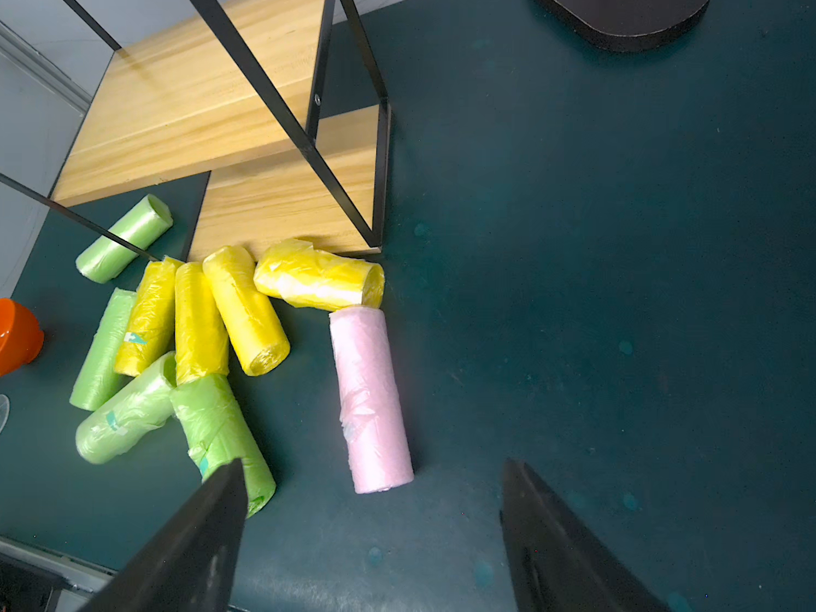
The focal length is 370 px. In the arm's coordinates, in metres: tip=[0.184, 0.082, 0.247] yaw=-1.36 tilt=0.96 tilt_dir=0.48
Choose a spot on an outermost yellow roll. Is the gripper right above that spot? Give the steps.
Outermost yellow roll: pixel (305, 276)
Where the gripper would land: (474, 476)
Gap right in the picture ≈ -0.141 m
Gap up in the picture ≈ 0.170 m
Picture right, in the arm's axes = (cos(yaw), sin(yaw)) = (cos(-1.36), sin(-1.36)) = (0.209, -0.978)
Picture up, in the arm's axes = (-sin(yaw), cos(yaw)) = (0.978, 0.209)
Move = gap right × picture right + gap up × picture up = -0.141 × (0.209, -0.978) + 0.170 × (0.978, 0.209) = (0.137, 0.173) m
Target = tip + move = (0.184, 0.082) + (0.137, 0.173) = (0.321, 0.255) m
Length of the move = √(0.137² + 0.173²) = 0.221 m
Lined up (within 0.02 m)? 0.221 ≥ 0.02, so no
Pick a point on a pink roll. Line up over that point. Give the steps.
Pink roll: pixel (370, 410)
Where the gripper would land: (474, 476)
Gap right in the picture ≈ -0.072 m
Gap up in the picture ≈ 0.045 m
Picture right, in the arm's axes = (cos(yaw), sin(yaw)) = (cos(-1.36), sin(-1.36)) = (0.209, -0.978)
Picture up, in the arm's axes = (-sin(yaw), cos(yaw)) = (0.978, 0.209)
Move = gap right × picture right + gap up × picture up = -0.072 × (0.209, -0.978) + 0.045 × (0.978, 0.209) = (0.029, 0.080) m
Target = tip + move = (0.184, 0.082) + (0.029, 0.080) = (0.213, 0.162) m
Length of the move = √(0.029² + 0.080²) = 0.085 m
Lined up before moving (within 0.02 m)? 0.085 ≥ 0.02, so no
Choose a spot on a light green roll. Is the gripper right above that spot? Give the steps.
Light green roll: pixel (221, 440)
Where the gripper would land: (474, 476)
Gap right in the picture ≈ -0.220 m
Gap up in the picture ≈ 0.027 m
Picture right, in the arm's axes = (cos(yaw), sin(yaw)) = (cos(-1.36), sin(-1.36)) = (0.209, -0.978)
Picture up, in the arm's axes = (-sin(yaw), cos(yaw)) = (0.978, 0.209)
Move = gap right × picture right + gap up × picture up = -0.220 × (0.209, -0.978) + 0.027 × (0.978, 0.209) = (-0.020, 0.221) m
Target = tip + move = (0.184, 0.082) + (-0.020, 0.221) = (0.164, 0.303) m
Length of the move = √((-0.020)² + 0.221²) = 0.222 m
Lined up (within 0.02 m)? 0.222 ≥ 0.02, so no
